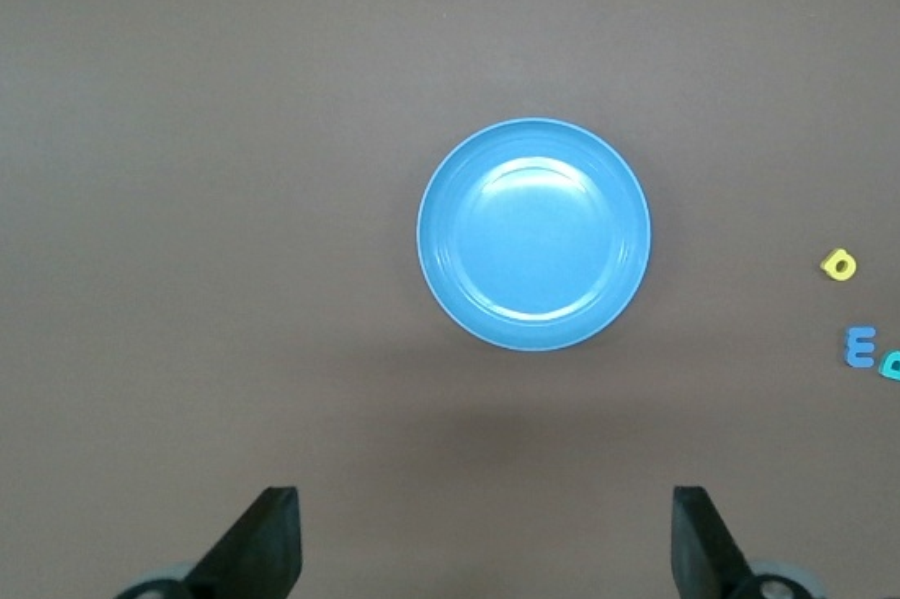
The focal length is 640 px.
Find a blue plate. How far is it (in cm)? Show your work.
Pixel: (533, 237)
Edge pixels: (417, 234), (650, 234)
Size in pixels = 650 − 417 = 233 px
Physical size ≈ 19.9 cm
Distance from the camera = focal length × physical size / size in pixels = 640 × 19.9 / 233 = 54.7 cm
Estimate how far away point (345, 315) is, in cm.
56.8
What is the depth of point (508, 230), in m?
0.555
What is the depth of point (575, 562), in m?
0.587
